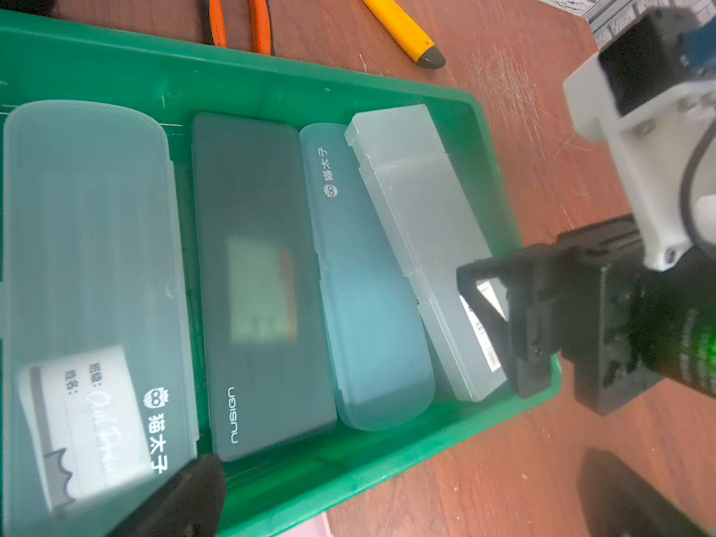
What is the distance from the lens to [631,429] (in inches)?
15.65

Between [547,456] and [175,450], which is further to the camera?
[547,456]

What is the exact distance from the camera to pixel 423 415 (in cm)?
27.1

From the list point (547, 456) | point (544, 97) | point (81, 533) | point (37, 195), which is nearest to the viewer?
point (81, 533)

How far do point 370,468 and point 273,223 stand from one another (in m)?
0.151

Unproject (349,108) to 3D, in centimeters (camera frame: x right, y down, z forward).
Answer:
(-0.5, -11.6, 29.7)

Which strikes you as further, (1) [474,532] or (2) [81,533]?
(1) [474,532]

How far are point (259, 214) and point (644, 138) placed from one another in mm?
216

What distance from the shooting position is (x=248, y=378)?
0.233m

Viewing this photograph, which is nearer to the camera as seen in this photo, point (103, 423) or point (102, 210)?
point (103, 423)

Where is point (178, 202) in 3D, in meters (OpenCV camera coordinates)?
(-0.112, -0.040, 0.260)

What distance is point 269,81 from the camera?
25.4 centimetres

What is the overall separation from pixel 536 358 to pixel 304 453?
15.0cm

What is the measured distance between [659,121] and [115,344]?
0.273 meters

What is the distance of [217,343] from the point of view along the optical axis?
9.17 inches

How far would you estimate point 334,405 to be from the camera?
24.7 cm

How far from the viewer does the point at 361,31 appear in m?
0.378

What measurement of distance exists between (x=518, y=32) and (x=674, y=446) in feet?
1.770

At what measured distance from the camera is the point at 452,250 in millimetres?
290

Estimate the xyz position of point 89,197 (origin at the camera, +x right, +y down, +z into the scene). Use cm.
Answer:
(-14.6, -3.7, 23.1)

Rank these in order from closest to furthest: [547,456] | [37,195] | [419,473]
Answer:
1. [37,195]
2. [419,473]
3. [547,456]

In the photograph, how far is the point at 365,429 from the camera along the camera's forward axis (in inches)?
10.14

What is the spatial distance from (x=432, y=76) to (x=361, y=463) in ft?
1.189
